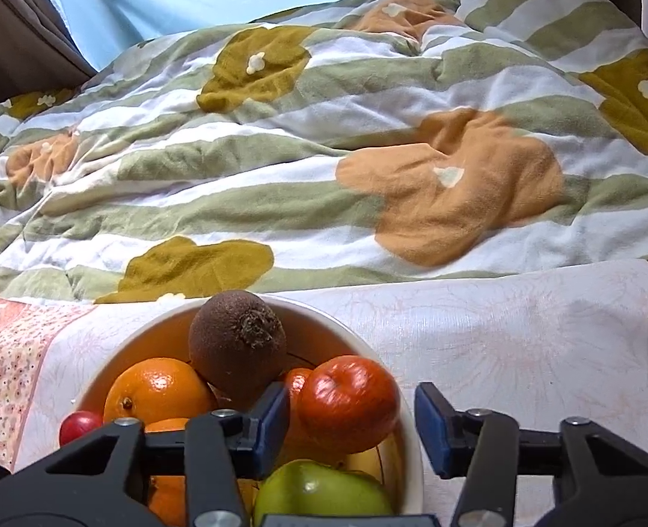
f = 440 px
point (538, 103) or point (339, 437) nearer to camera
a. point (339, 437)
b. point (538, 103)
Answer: a. point (339, 437)
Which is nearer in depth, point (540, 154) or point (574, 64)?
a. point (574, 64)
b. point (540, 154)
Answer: b. point (540, 154)
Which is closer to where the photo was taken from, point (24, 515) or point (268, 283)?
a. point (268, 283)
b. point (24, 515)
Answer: b. point (24, 515)
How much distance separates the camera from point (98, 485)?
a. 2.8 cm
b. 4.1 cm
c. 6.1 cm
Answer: c. 6.1 cm
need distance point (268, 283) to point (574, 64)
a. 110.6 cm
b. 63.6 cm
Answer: b. 63.6 cm
